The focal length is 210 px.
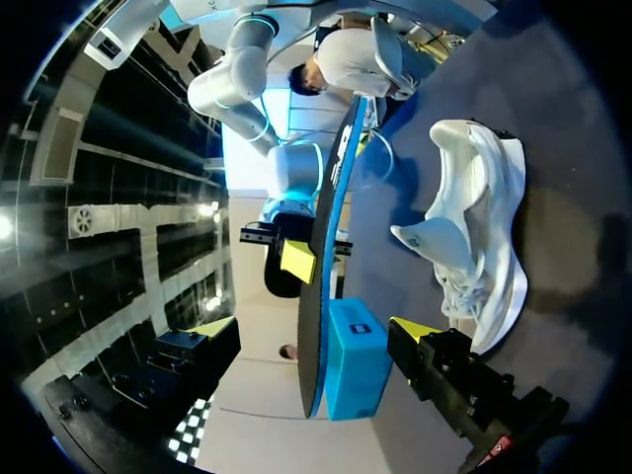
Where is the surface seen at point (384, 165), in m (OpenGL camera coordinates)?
(0.227, 0.248, -0.619)

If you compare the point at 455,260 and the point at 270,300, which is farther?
the point at 270,300

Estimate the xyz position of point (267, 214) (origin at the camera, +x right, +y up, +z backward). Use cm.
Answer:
(-7.7, 4.4, -33.3)

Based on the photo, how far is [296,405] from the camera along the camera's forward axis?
1.684 m

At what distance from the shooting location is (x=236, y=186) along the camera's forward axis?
2.064 m

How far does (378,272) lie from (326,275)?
0.562 metres

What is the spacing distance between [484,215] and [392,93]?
0.973 metres

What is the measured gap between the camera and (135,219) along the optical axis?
314.7 centimetres

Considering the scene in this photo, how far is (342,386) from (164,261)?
5.214 metres

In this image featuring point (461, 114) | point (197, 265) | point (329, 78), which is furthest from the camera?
point (197, 265)

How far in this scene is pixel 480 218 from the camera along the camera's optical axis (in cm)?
14.2

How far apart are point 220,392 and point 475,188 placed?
2558mm

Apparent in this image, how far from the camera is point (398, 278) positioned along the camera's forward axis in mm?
500

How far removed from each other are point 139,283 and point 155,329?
3.843 ft

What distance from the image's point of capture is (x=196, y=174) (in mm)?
4994

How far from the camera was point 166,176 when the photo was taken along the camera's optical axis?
12.799 feet

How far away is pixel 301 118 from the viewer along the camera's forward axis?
5.774 ft

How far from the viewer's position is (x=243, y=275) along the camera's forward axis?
2.635 m

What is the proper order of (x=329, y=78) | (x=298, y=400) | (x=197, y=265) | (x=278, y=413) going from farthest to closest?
(x=197, y=265)
(x=298, y=400)
(x=278, y=413)
(x=329, y=78)

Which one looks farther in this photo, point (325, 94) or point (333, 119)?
point (333, 119)

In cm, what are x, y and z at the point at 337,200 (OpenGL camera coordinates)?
(1.2, 2.2, -11.2)

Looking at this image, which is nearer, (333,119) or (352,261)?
(352,261)

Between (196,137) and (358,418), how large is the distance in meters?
6.435
